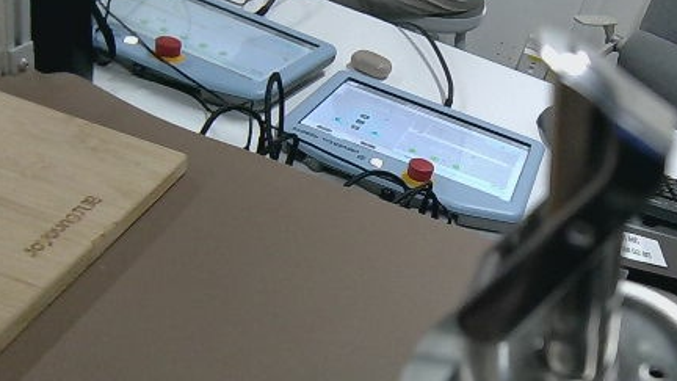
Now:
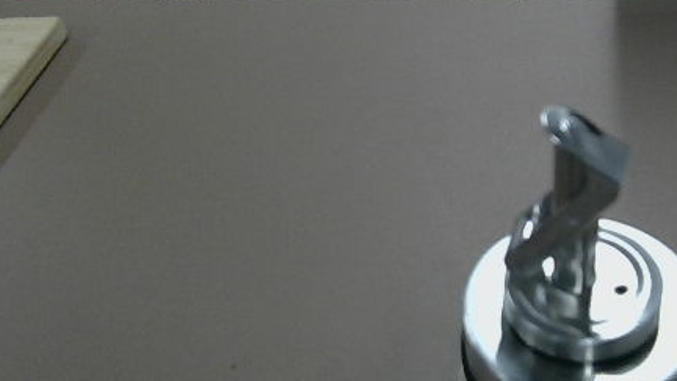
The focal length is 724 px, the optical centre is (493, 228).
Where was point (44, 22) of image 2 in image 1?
[171, 155]
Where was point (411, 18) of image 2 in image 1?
hidden
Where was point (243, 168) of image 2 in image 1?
[337, 374]
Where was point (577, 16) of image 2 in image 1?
hidden
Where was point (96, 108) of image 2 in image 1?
[203, 260]
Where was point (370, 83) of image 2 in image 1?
hidden
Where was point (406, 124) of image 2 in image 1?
hidden
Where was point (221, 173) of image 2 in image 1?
[316, 373]
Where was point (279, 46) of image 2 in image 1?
[379, 253]
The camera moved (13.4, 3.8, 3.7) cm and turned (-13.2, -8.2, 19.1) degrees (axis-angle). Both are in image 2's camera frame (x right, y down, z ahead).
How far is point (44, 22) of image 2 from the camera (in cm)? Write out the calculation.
Same point in image 1: (171, 155)
Lens distortion: small
With the camera's turn undone = (171, 155) rotated by (13.2, 8.2, -19.1) degrees = (246, 84)
Shift in x = 246 − 44 = 202 px
Pixels from centre = 246 − 493 = -247 px
Depth = (focal length × move right − pixels from centre × move ahead) / shift = (724 × 13.4 − (-247) × 3.7) / 202 = (9701.6 − (-913.9)) / 202 = 10615.5 / 202 = 52.6 cm
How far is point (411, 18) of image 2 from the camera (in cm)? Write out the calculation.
Same point in image 1: hidden, so can't triangulate
Estimated depth ≈ 54.1 cm
